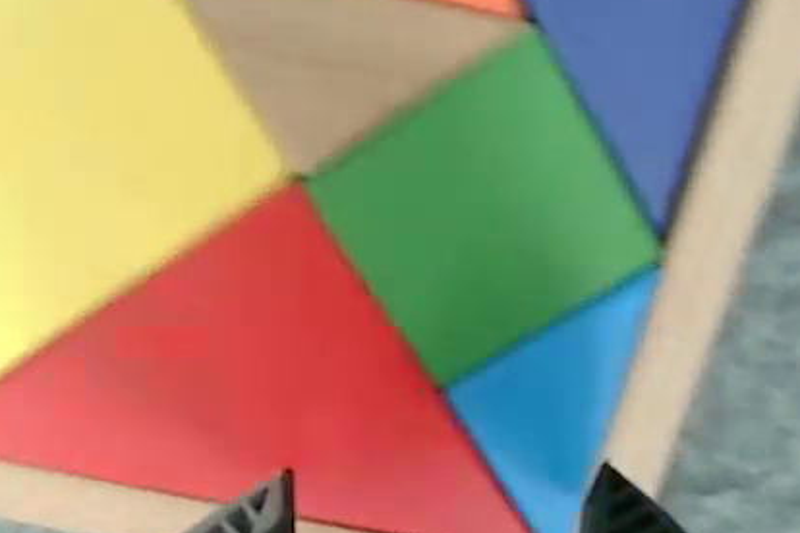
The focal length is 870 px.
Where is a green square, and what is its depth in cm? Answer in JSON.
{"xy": [482, 205], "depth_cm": 11.8}
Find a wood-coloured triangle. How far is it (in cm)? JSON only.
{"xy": [308, 51], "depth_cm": 11.3}
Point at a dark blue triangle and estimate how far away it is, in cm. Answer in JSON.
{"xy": [625, 24], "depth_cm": 11.1}
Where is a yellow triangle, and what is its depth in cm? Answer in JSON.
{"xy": [68, 140], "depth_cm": 11.7}
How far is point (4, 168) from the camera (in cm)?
11.8
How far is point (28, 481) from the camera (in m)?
0.133
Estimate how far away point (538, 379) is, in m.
0.127
